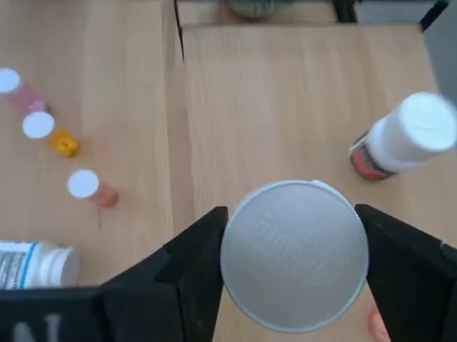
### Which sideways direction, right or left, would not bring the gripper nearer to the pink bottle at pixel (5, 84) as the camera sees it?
Right

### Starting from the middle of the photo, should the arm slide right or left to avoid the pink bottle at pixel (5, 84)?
Right

